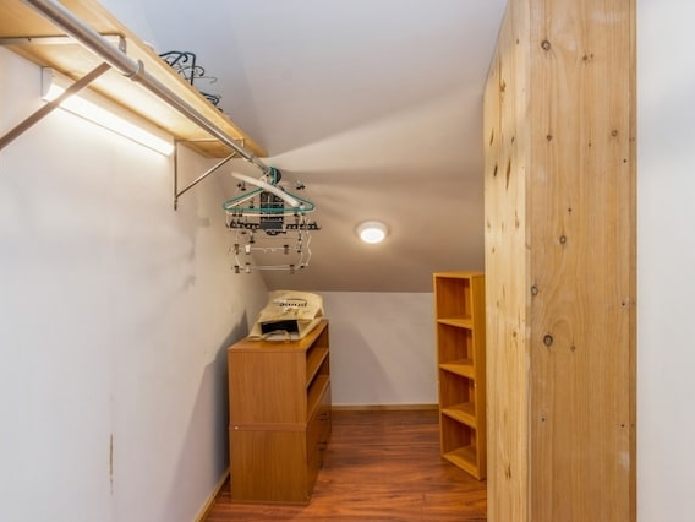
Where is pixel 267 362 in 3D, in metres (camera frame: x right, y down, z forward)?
(-0.44, 0.55, 2.43)

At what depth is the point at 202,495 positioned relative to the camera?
228cm

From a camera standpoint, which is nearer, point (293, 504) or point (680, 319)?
point (680, 319)

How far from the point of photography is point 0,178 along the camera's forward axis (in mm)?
1030

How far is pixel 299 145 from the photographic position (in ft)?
7.21

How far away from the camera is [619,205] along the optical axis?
1.04 meters

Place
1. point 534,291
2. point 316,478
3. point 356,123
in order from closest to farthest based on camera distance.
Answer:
point 534,291 → point 356,123 → point 316,478

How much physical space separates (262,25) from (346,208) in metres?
1.40

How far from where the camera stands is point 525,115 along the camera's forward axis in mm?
1074

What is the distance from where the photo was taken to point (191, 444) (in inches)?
85.7

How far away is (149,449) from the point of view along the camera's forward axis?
1.75m

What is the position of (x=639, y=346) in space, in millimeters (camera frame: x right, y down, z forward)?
(671, 195, 1014)

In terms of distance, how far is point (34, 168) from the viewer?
1.14m

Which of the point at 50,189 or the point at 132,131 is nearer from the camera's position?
the point at 50,189

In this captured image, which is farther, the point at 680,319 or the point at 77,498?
the point at 77,498

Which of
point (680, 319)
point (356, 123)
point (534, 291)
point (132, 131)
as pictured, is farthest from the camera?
point (356, 123)

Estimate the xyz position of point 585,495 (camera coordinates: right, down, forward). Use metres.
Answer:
(0.57, 0.56, 1.05)

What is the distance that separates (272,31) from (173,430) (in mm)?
1694

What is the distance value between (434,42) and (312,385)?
2.25 meters

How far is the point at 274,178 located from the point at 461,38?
1.13 m

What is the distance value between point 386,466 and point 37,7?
2815 millimetres

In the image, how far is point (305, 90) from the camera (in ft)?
6.10

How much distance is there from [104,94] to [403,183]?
1583 millimetres
